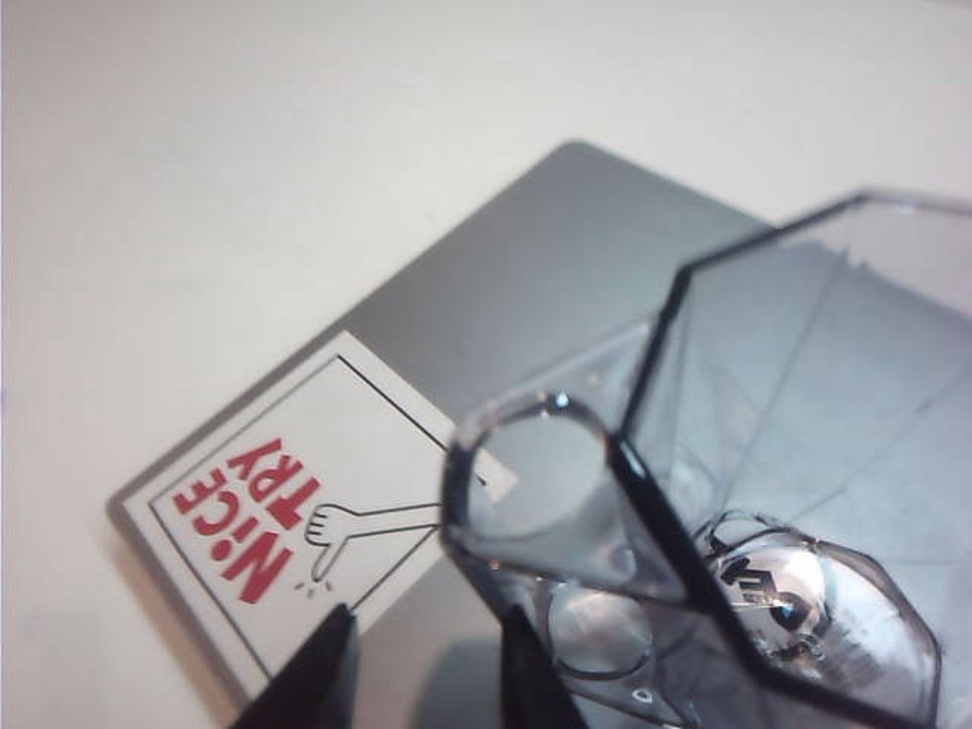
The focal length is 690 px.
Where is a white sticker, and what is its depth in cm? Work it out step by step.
Location: (298, 512)
Opposite edges: (190, 606), (440, 413)
Span in the image = √((440 − 190)² + (606 − 413)²) = 316 px
Physical span ≈ 9.1 cm
Distance = focal length × physical span / span in the image = 690 × 9.1 / 316 = 19.9 cm
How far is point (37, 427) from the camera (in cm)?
27.4
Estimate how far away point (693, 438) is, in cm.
20.2
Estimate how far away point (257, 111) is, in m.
0.387
